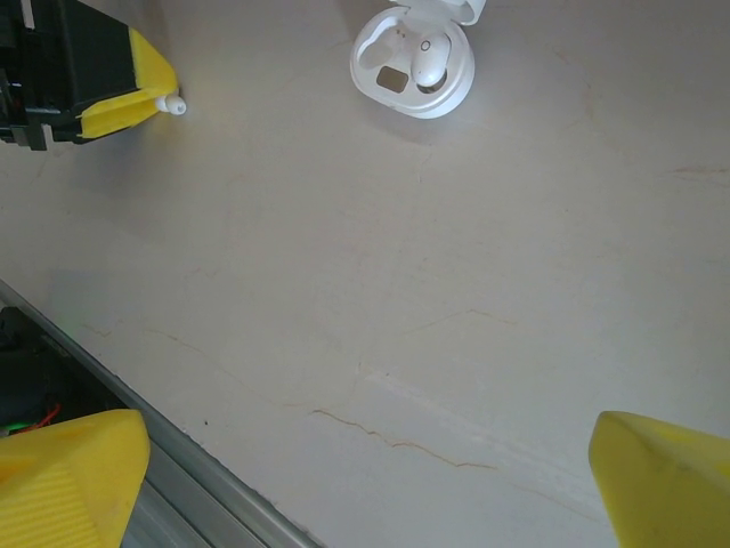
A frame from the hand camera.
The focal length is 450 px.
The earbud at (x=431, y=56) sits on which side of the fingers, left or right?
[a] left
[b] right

b

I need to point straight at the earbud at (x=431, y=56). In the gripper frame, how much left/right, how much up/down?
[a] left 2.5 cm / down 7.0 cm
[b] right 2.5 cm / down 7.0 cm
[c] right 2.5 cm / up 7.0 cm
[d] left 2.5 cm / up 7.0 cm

c

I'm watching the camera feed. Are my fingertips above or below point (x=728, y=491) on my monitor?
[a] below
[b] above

b

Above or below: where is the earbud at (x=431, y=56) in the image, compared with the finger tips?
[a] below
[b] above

b

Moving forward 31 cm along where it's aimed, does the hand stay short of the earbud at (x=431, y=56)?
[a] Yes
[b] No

b

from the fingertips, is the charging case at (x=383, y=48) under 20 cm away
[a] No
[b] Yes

b

